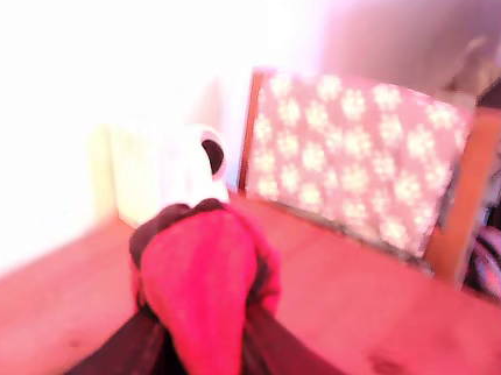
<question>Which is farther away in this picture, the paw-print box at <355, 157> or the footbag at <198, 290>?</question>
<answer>paw-print box</answer>
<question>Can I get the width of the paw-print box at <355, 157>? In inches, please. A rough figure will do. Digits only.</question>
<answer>10</answer>
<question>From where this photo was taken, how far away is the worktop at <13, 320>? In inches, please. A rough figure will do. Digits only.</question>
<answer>22</answer>
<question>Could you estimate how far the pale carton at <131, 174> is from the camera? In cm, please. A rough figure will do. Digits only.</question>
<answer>67</answer>
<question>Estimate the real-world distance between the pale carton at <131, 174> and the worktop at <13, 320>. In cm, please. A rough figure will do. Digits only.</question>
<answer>22</answer>
